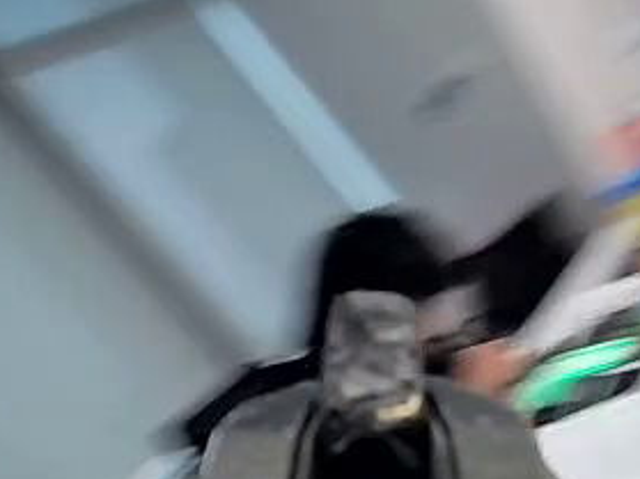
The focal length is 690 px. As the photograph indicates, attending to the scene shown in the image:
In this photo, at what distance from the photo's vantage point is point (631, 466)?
0.546 metres

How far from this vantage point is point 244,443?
7.1cm

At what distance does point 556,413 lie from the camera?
2.527 ft

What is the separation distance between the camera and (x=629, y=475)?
1.762 feet

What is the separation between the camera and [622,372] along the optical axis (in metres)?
0.733

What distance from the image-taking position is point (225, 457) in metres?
0.069

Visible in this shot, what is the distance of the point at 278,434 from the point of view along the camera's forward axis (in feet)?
0.238

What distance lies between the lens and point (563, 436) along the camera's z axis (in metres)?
0.696
